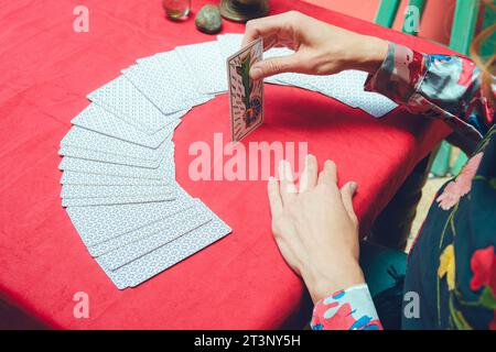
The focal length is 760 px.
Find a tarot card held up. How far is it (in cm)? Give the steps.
Location: (245, 90)
Edge pixels: (241, 139), (248, 44)
Size in the image = sqrt((248 - 241)**2 + (139 - 44)**2) = 95 px
Actual size ~ 11.2 cm
Distance = focal length * actual size / size in the image = 760 * 11.2 / 95 = 89.6 cm
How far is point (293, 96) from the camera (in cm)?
98.8
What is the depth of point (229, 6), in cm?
111.7
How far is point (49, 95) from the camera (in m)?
0.952
